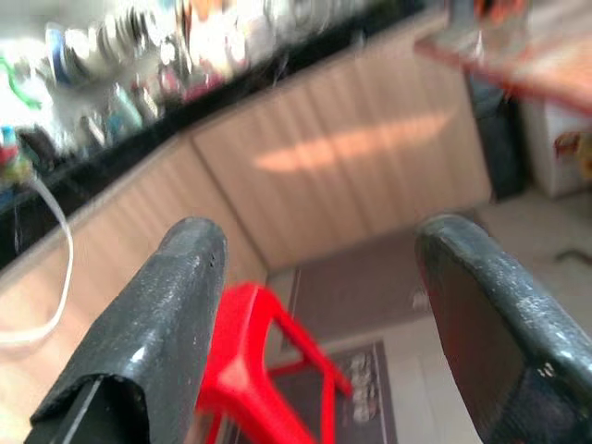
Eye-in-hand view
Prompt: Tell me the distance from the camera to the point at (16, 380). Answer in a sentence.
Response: The point at (16, 380) is at a depth of 560 millimeters.

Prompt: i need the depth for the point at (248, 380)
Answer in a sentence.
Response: Along the camera's viewing axis, the point at (248, 380) is 643 millimeters out.

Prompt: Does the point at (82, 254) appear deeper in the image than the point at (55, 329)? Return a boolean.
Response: true

